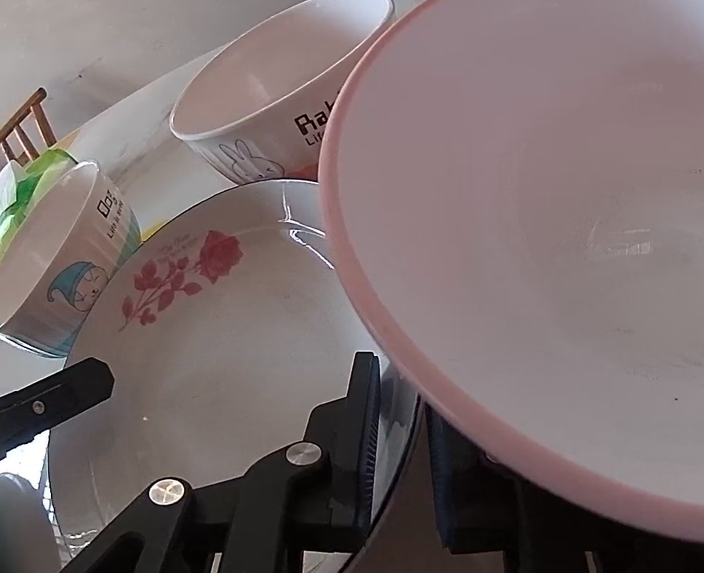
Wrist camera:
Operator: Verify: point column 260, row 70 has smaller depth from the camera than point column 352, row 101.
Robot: No
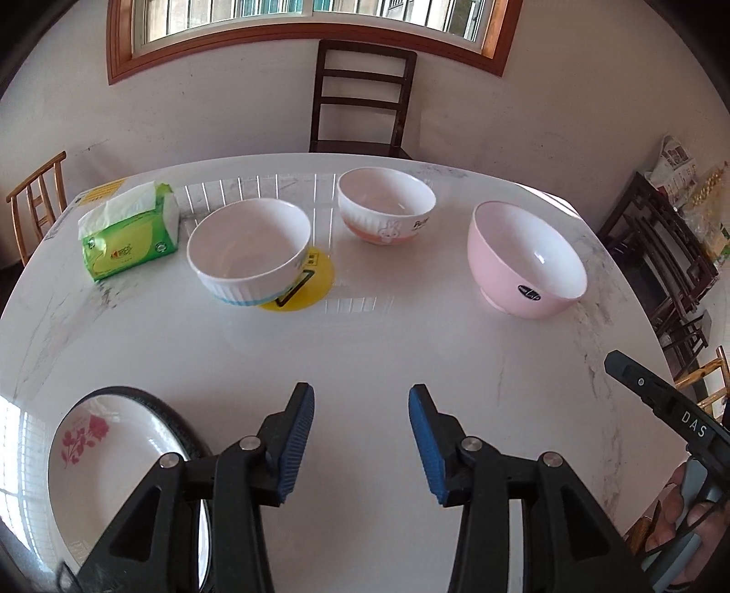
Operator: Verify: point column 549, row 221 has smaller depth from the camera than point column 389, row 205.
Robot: No
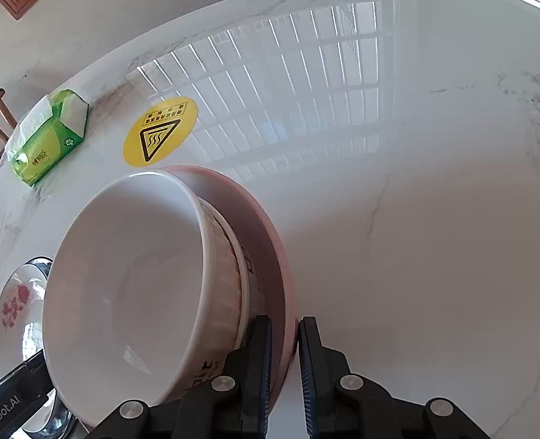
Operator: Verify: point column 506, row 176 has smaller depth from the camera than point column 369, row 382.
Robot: No
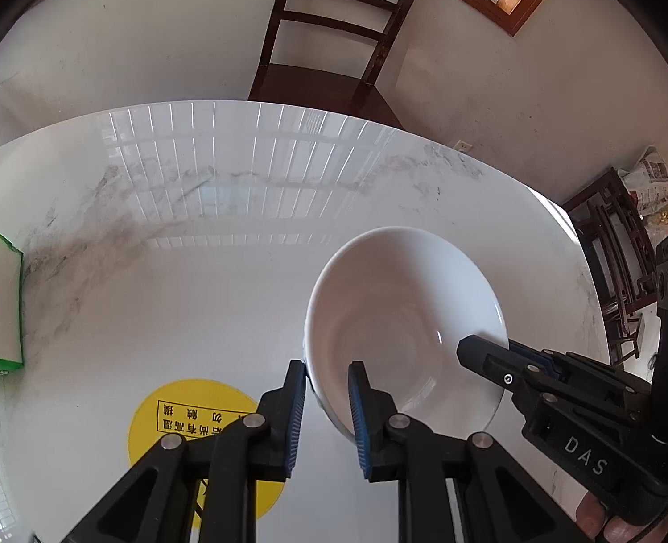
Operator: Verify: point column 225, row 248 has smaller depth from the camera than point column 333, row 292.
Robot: No
